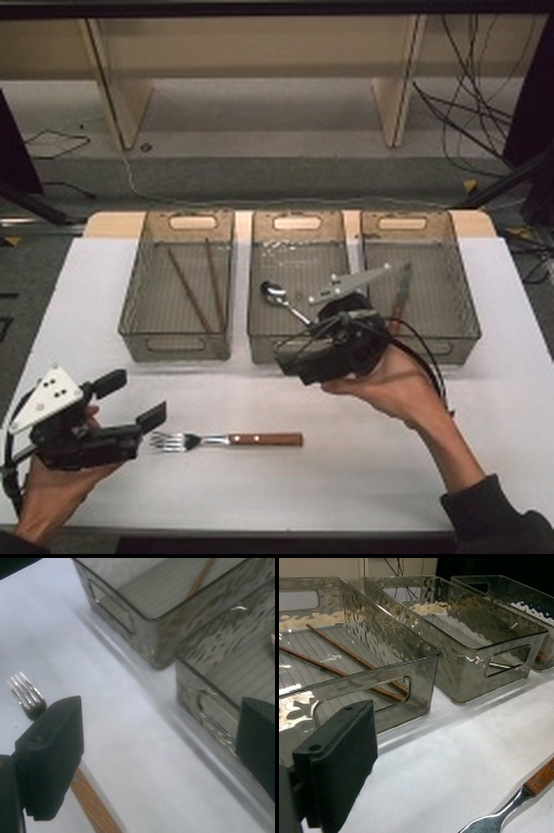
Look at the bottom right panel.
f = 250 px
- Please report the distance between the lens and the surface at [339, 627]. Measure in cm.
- 42.8 centimeters.
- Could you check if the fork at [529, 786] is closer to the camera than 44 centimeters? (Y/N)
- Y.
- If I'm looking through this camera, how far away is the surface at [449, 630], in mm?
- 466 millimeters.
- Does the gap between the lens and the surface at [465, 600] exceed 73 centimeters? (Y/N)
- N.
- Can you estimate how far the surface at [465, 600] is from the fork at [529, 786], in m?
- 0.353 meters.
